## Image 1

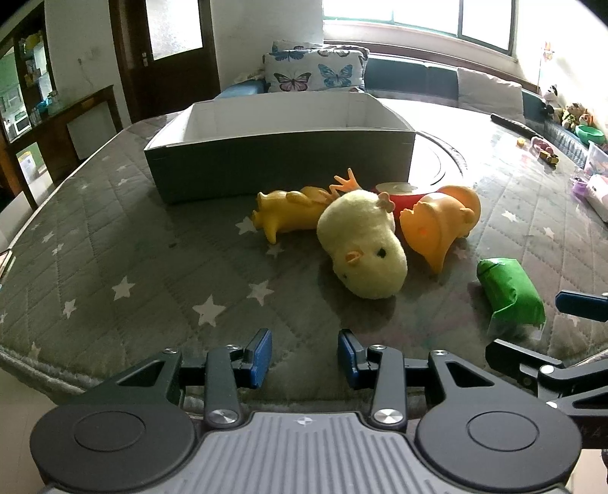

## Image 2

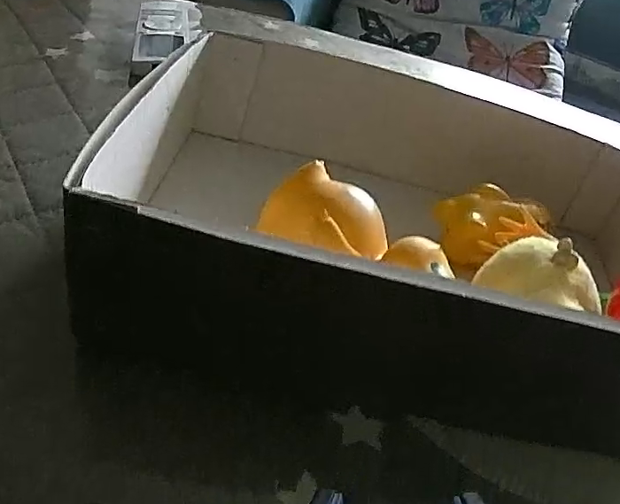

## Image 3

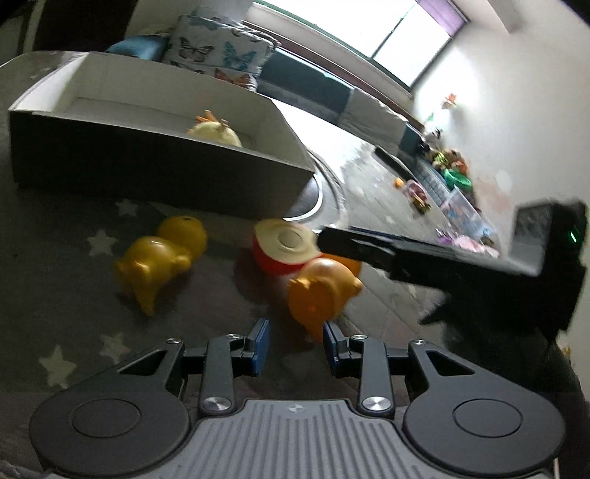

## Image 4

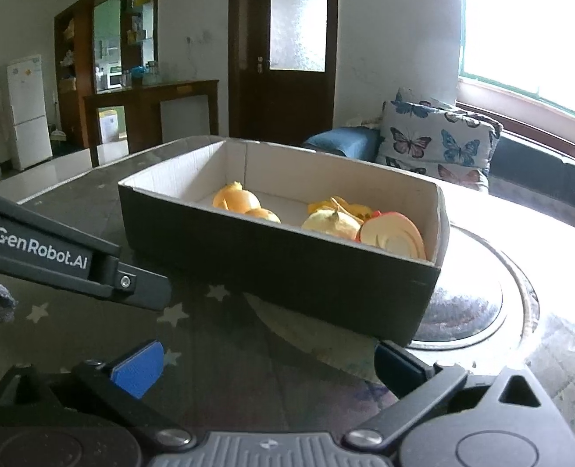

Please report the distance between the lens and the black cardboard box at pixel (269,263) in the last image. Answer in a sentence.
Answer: I'd estimate 24.0 cm.
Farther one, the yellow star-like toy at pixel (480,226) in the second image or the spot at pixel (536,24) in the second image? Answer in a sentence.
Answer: The farther one is the spot at pixel (536,24) in the second image.
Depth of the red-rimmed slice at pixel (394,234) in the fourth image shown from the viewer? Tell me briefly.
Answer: About 23.5 cm from the camera.
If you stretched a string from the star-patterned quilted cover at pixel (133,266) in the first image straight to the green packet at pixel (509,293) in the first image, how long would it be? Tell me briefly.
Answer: Around 30.3 cm, point to point.
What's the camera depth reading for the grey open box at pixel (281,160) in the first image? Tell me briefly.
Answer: Approximately 25.5 cm.
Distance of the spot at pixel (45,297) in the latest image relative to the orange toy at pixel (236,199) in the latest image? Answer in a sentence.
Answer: My estimate is 20.8 cm.
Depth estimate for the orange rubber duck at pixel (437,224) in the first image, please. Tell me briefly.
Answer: 18.5 cm, roughly.
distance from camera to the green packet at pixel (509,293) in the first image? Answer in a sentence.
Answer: Its depth is about 15.7 cm.
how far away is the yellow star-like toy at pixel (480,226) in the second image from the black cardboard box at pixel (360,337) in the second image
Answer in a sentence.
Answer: The distance is about 11.2 cm.
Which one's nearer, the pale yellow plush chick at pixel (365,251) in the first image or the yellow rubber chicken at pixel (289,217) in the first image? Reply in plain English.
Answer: The pale yellow plush chick, by the look of it.
